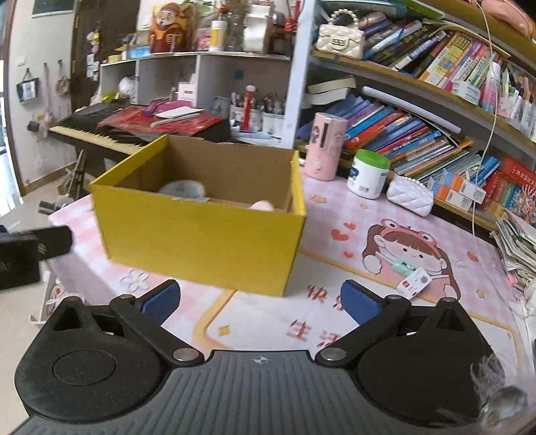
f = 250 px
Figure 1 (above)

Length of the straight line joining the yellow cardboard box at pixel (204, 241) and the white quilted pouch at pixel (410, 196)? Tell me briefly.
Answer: 51.3 centimeters
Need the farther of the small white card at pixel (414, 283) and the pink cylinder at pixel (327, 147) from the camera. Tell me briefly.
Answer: The pink cylinder, I'd say.
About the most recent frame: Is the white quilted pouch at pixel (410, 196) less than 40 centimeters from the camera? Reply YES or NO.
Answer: NO
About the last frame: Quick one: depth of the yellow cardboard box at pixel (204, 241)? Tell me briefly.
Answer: 25.8 centimeters from the camera.
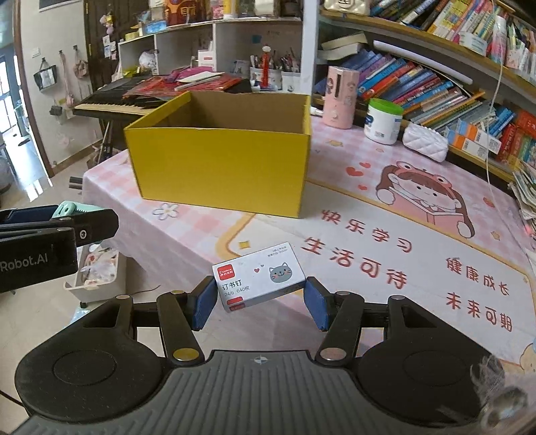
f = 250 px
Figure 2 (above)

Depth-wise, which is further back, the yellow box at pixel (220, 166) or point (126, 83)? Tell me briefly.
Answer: Looks like point (126, 83).
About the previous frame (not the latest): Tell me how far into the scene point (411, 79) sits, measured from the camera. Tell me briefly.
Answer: I'd say 47.4 centimeters.
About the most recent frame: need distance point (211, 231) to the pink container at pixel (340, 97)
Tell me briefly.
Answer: Around 48.6 centimeters, point to point.
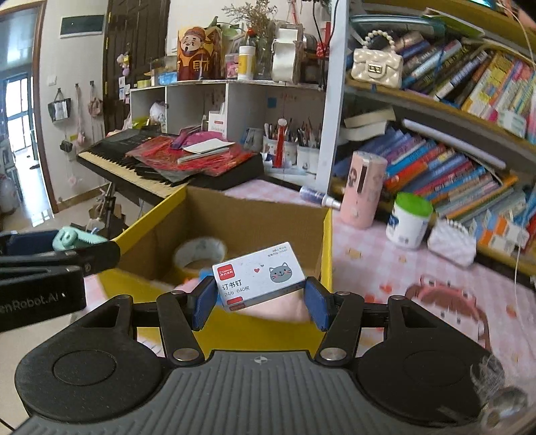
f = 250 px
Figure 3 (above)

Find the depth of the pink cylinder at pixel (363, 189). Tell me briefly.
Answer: Around 50.6 centimeters.
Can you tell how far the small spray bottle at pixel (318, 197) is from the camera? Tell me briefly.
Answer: Its depth is about 63.3 centimeters.
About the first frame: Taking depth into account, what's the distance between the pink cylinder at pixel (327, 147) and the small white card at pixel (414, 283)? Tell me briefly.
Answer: Close to 38.3 centimeters.
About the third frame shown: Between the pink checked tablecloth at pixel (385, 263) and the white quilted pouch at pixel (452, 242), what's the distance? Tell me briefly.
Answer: Looks like 18.2 centimeters.
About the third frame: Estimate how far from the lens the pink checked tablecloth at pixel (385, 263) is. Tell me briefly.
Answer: Estimated at 44.0 centimeters.
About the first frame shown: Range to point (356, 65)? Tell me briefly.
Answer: Looks like 52.9 centimeters.
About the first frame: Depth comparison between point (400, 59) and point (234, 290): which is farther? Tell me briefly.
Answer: Point (400, 59).
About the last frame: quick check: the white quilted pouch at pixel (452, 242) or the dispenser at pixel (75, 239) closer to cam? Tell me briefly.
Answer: The dispenser, I think.
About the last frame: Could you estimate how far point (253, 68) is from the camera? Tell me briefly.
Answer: The depth is 74.3 centimeters.
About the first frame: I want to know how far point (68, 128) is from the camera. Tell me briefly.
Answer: It's 84.2 centimeters away.
